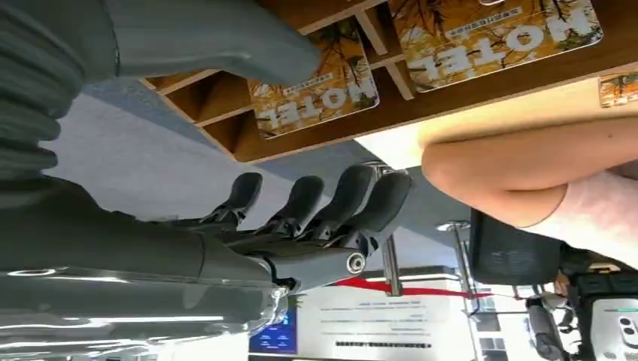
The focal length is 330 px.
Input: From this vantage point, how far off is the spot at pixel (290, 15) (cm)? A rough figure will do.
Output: ~14 cm.
